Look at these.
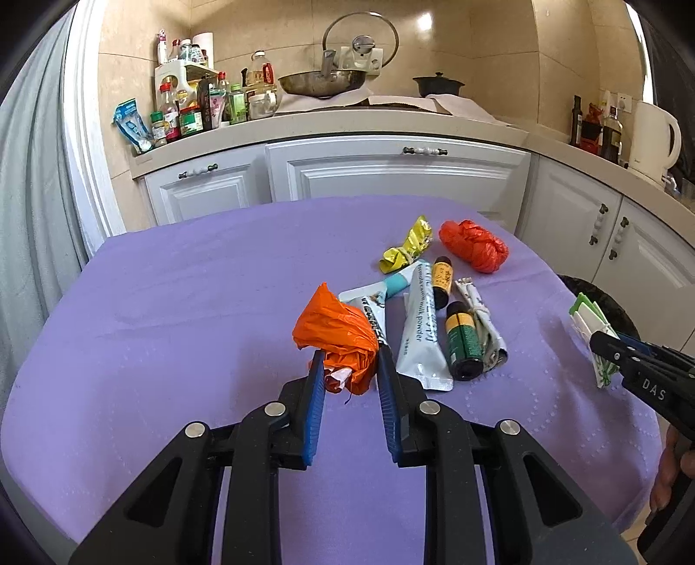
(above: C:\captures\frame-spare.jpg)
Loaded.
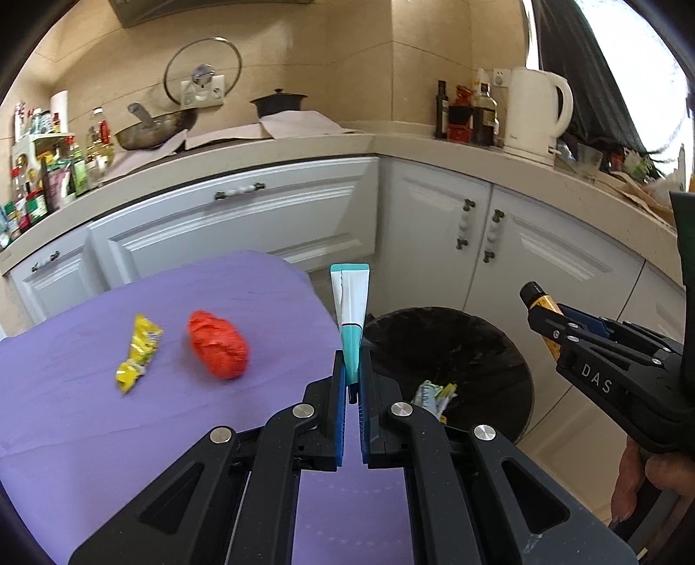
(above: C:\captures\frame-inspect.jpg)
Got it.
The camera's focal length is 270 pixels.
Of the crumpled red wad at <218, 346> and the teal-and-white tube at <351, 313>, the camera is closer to the teal-and-white tube.
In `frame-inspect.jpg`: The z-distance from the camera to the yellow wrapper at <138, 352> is 0.21 m.
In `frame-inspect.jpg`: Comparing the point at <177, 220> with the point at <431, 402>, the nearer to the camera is the point at <431, 402>.
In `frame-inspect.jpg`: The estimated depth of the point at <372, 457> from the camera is 0.07 m.
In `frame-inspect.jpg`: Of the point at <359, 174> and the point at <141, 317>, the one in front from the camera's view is the point at <141, 317>.
